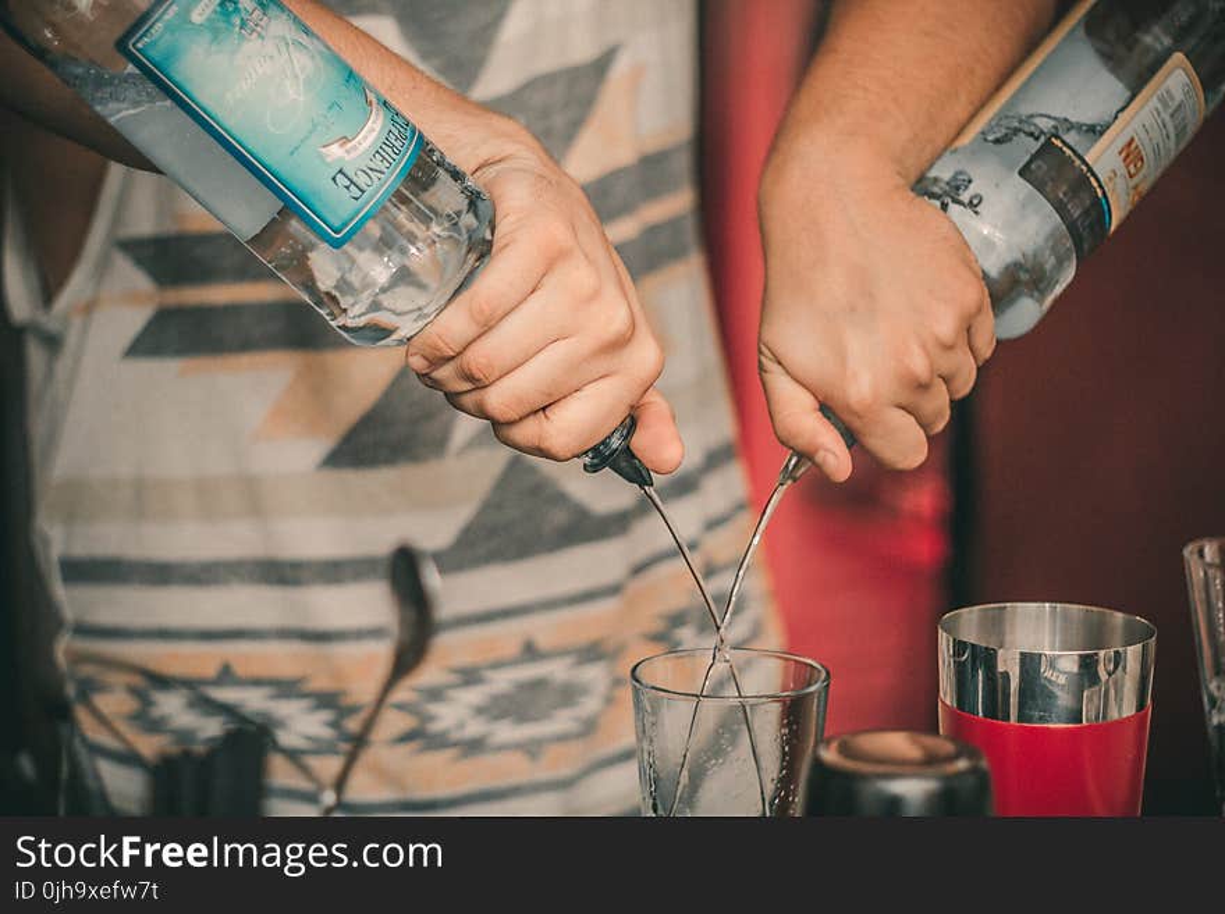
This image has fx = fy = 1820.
Operator: Please compute the straight-line distance between the stainless steel shaker tin at <1044, 664> and the spot at <869, 226>.
Robot: approximately 34.4 centimeters
Operator: Quick one: depth of the stainless steel shaker tin at <1044, 664>?
Robot: approximately 75.4 centimeters
Operator: What's the depth to the spot at <865, 195>?
Robot: approximately 103.0 centimeters
Operator: Does the spot at <1016, 290> fall at a range of less than 61 centimeters from the camera?
Robot: no
Operator: Give the 3D distance separating the spot at <824, 255> and the spot at <1016, 290>.
Robot: approximately 11.6 centimeters
Operator: In this picture, how far from the camera is the spot at <824, 255>?
Robot: approximately 105.6 centimeters
Operator: Let me know the depth of the spot at <869, 226>.
Robot: approximately 102.0 centimeters
